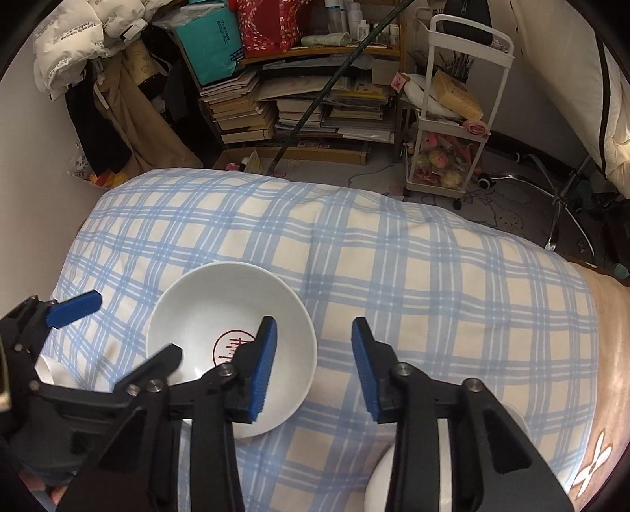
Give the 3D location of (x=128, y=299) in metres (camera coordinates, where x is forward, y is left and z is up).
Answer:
(0.212, 0.209, -0.042)

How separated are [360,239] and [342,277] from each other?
0.129ft

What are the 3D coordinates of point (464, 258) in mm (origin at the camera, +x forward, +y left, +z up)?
(185, -133, 3)

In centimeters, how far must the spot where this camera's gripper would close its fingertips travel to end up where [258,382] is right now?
5.5

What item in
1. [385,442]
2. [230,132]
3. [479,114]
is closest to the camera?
[385,442]

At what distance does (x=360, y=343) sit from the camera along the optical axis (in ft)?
0.327

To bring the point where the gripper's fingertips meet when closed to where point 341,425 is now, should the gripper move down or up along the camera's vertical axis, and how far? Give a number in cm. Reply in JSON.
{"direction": "down", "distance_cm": 7.6}

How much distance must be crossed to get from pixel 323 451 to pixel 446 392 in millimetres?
113

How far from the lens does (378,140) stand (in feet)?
2.371

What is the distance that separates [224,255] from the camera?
21.4cm

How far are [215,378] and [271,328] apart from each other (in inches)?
1.65

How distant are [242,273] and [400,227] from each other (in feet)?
0.474

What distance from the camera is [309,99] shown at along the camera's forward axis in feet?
2.141

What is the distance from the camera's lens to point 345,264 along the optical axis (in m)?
0.198

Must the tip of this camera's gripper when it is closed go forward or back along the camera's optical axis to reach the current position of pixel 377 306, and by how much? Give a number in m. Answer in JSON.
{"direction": "forward", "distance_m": 0.050}

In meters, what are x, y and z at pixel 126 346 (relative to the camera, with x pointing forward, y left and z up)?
(0.185, 0.195, -0.089)

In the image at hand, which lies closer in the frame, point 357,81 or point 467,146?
point 357,81

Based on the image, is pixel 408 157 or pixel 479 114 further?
pixel 408 157

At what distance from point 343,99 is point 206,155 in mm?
597

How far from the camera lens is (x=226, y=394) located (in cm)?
6.9

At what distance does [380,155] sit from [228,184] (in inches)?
27.94

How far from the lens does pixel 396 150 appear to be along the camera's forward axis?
754mm

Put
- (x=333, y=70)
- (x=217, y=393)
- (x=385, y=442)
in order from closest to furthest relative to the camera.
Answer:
(x=217, y=393) < (x=385, y=442) < (x=333, y=70)

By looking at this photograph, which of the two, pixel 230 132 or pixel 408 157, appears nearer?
pixel 408 157

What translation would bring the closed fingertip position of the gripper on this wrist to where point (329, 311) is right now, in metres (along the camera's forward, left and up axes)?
(0.054, -0.010, -0.002)

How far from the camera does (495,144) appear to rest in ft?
2.546

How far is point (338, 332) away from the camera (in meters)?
0.174
